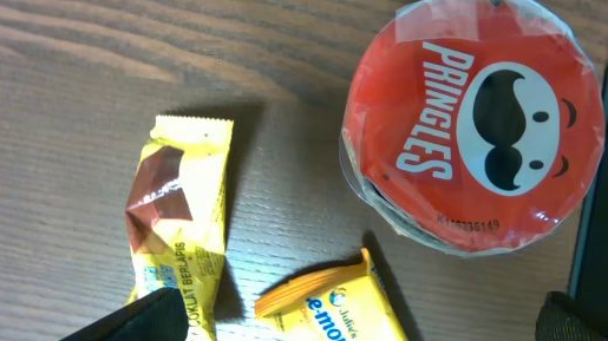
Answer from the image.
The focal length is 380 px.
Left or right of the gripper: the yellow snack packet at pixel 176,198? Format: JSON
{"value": "left"}
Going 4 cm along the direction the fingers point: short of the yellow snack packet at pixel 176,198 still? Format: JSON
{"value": true}
